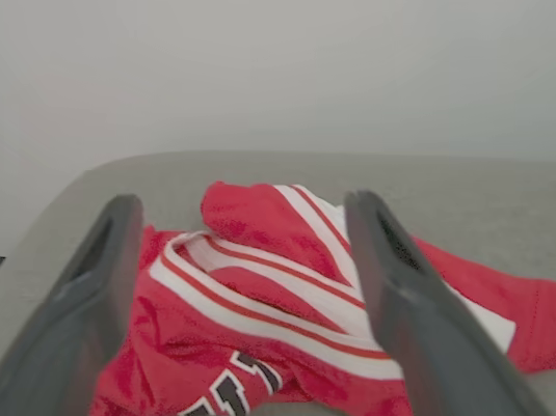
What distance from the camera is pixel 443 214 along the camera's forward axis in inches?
15.61

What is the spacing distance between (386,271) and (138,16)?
0.525m

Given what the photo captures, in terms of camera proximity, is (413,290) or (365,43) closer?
(413,290)

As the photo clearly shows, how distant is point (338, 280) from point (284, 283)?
0.105 ft

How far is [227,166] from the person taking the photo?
1.585 feet

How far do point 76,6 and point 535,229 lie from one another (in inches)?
19.48

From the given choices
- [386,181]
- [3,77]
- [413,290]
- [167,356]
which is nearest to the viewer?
[413,290]

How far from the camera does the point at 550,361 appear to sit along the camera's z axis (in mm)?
271

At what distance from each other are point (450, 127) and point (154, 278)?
1.396 ft

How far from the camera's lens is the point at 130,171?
0.489 meters

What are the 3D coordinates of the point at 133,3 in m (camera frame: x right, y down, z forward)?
(-0.159, -0.223, 0.520)

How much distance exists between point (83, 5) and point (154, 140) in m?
0.181

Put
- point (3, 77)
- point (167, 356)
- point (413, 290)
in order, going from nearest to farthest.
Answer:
point (413, 290) → point (167, 356) → point (3, 77)

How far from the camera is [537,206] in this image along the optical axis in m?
0.402

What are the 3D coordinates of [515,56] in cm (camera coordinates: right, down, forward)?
(24.4, -15.6, 52.0)

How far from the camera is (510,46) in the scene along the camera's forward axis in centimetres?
51.4

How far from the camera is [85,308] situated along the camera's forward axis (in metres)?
0.074

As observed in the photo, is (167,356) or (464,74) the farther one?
(464,74)

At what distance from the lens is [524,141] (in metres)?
0.576

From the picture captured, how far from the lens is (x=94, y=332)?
0.076 m

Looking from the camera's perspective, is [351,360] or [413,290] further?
[351,360]

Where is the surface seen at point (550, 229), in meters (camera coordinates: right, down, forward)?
(0.193, 0.014, 0.379)

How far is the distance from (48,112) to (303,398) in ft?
1.668
